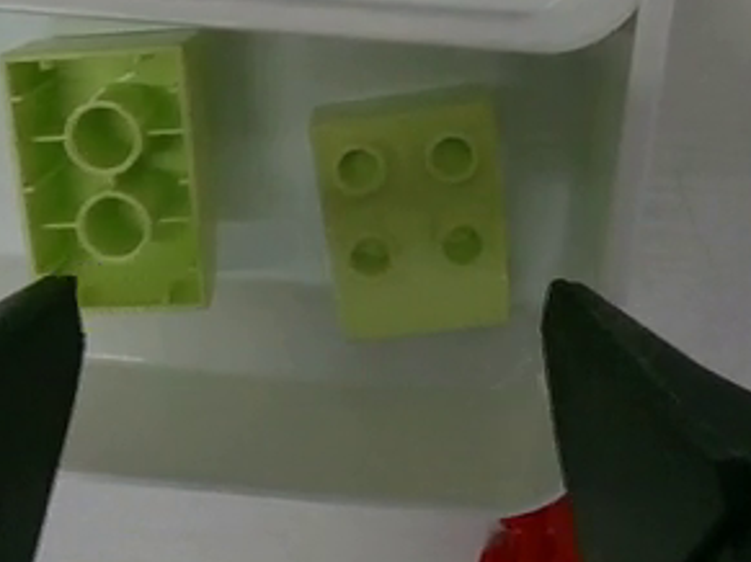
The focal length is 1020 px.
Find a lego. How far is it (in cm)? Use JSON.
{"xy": [104, 112], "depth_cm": 17.4}
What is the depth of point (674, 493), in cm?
9.1
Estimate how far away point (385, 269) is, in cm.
18.0
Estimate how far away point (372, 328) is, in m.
0.185
